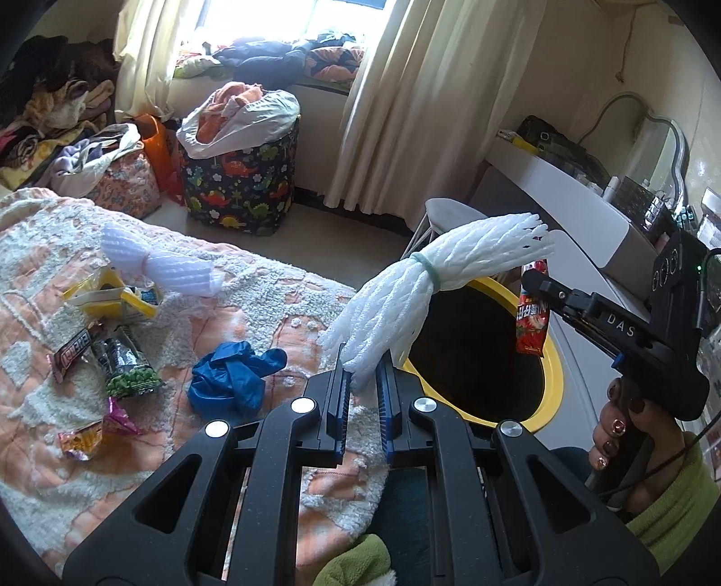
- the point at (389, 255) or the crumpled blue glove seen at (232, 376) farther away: The point at (389, 255).
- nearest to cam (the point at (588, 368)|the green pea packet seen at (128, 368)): The green pea packet seen at (128, 368).
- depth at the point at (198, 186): 0.943 m.
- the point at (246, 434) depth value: 0.068 m.
